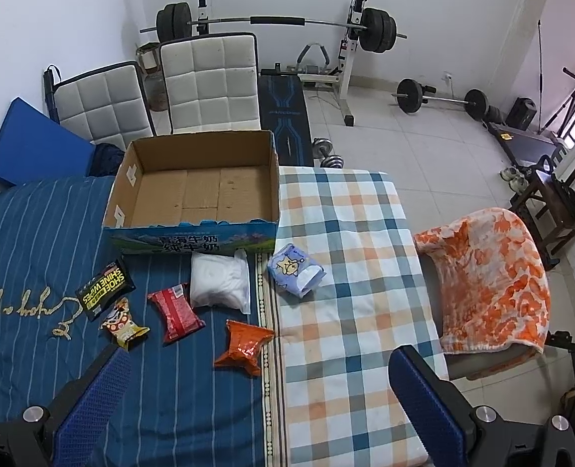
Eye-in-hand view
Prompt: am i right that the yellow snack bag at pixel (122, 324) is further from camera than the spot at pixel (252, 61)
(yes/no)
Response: No

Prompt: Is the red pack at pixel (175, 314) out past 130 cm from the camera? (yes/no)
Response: No

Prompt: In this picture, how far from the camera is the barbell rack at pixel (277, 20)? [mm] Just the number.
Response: 1600

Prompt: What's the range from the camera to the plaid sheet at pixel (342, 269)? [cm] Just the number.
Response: 61.3

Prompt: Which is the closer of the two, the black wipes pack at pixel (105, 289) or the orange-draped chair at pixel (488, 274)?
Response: black wipes pack

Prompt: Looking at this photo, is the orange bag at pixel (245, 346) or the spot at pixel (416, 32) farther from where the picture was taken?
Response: spot at pixel (416, 32)

